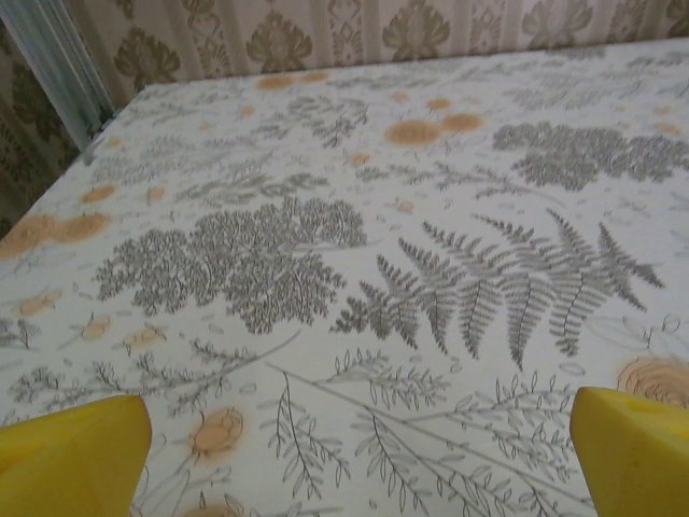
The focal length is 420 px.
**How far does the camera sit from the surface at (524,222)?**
roughly 0.236 m

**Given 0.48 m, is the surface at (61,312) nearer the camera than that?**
yes

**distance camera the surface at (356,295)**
roughly 0.208 m

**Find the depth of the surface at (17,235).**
roughly 0.274 m

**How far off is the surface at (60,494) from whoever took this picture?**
roughly 0.068 m

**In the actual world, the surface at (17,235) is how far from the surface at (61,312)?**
roughly 0.098 m

